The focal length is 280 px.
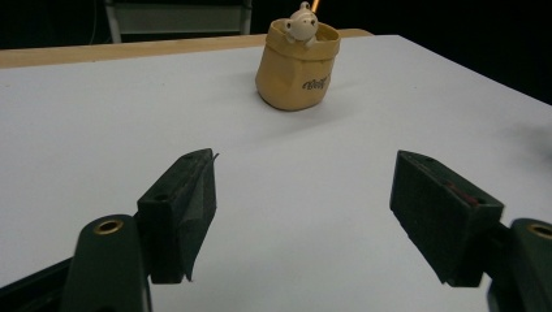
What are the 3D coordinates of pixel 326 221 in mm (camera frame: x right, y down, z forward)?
(37, 48, 210)

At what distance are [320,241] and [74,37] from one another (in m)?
1.745

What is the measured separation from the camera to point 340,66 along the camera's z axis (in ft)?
1.433

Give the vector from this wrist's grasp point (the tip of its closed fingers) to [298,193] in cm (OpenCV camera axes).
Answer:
(0.8, 2.2, 11.3)

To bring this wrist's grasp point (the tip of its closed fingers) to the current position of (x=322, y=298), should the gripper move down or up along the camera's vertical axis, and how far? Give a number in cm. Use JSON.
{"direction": "down", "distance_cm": 7.6}

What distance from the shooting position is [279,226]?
0.199 metres

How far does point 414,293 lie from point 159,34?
184.3 centimetres

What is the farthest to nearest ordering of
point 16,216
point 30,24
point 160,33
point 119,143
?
point 160,33 → point 30,24 → point 119,143 → point 16,216

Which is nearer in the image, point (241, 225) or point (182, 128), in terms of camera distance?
point (241, 225)

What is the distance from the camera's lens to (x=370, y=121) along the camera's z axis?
0.329m

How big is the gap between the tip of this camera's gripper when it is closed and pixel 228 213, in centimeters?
10.2

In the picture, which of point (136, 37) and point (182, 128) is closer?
point (182, 128)

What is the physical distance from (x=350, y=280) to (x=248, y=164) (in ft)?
0.391

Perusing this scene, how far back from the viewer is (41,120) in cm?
24.0

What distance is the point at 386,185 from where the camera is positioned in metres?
0.250

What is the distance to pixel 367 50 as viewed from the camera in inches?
20.46

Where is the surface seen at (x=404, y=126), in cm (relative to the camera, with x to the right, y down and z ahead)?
(15.1, -3.5, 33.3)

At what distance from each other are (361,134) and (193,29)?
1.611 metres

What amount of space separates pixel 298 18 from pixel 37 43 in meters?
1.558

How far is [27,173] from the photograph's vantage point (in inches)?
7.75

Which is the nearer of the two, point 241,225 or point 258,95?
point 241,225

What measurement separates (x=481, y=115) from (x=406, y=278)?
1.044ft

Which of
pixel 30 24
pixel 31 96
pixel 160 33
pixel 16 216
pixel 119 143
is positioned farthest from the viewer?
pixel 160 33

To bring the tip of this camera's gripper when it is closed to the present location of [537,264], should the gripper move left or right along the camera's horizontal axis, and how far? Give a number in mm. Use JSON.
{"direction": "right", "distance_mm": 40}

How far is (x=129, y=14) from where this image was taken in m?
1.426

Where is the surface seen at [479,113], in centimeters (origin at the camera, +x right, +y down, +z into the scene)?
(28.4, -6.0, 39.2)

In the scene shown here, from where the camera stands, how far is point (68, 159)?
21.3cm
